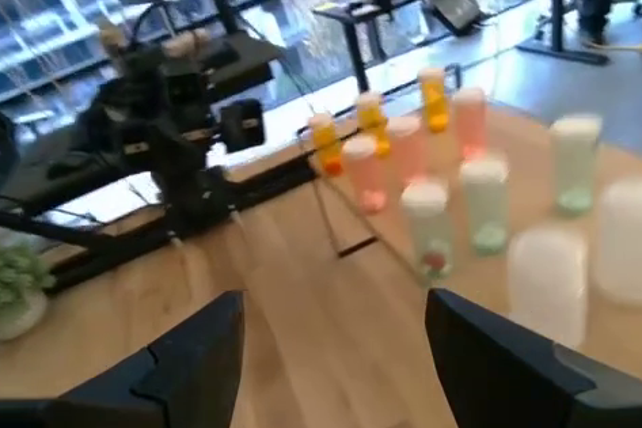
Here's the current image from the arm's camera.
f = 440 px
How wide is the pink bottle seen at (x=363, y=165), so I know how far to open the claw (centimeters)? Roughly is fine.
It measures about 3 cm.
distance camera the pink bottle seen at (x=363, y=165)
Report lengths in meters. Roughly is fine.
I'd estimate 0.34 m.
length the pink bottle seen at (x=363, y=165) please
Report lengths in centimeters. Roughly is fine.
I'd guess 6 cm.
